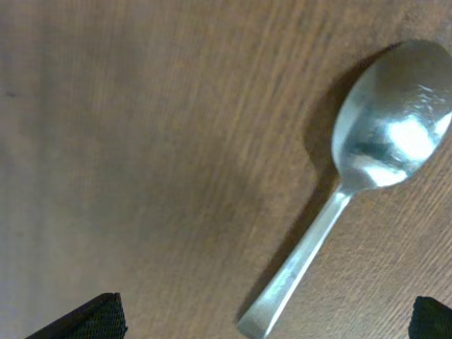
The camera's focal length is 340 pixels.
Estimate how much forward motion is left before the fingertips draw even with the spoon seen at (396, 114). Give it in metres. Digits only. 0.064
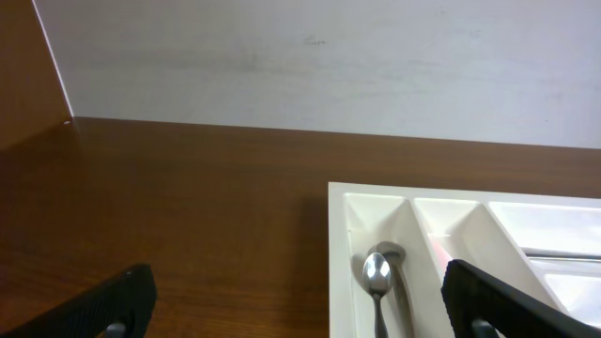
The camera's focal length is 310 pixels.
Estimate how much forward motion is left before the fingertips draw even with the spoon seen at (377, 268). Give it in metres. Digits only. 0.150
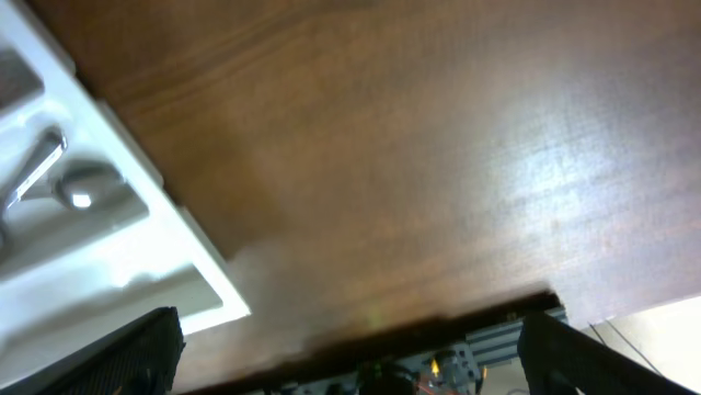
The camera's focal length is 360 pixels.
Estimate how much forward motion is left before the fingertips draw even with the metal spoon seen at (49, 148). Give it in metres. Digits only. 0.210
